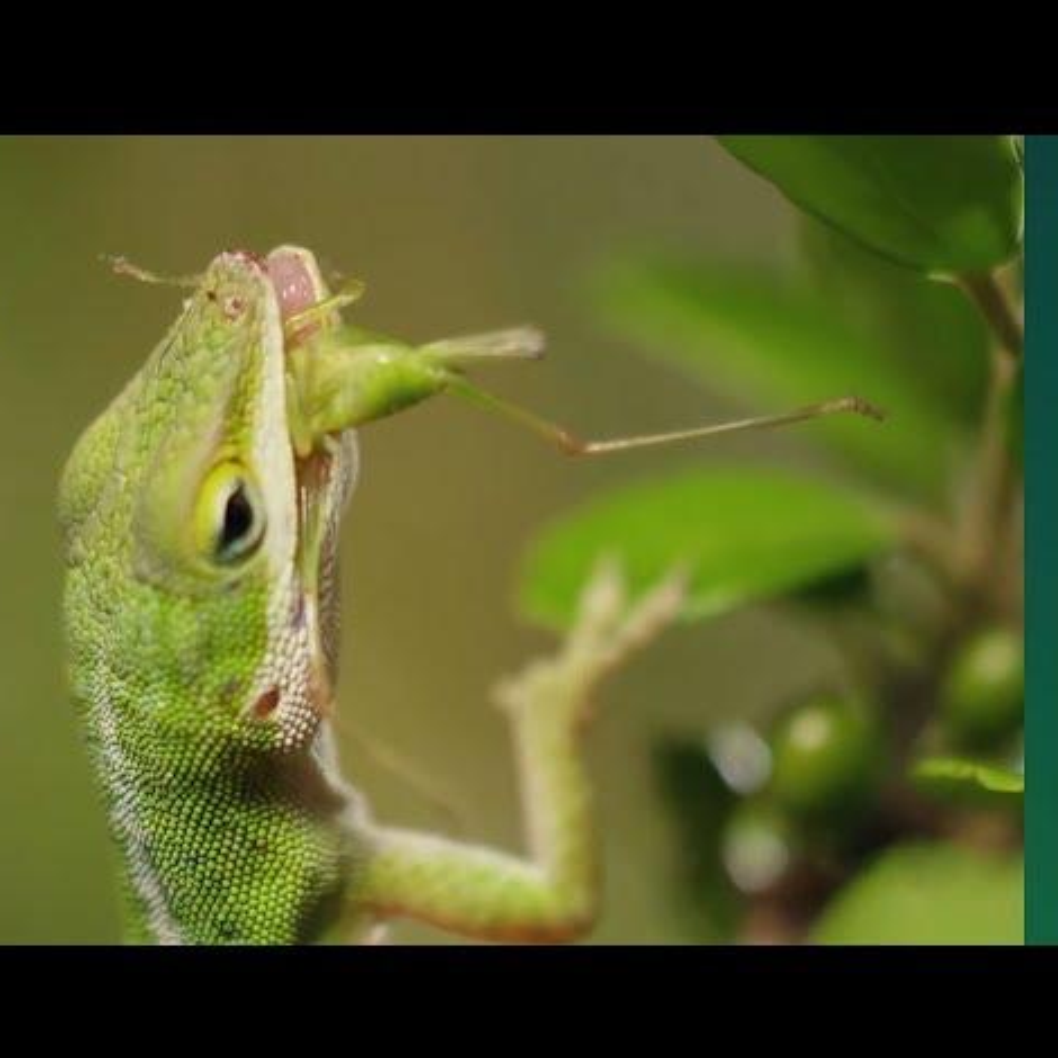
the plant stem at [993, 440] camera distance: 8.9 centimetres
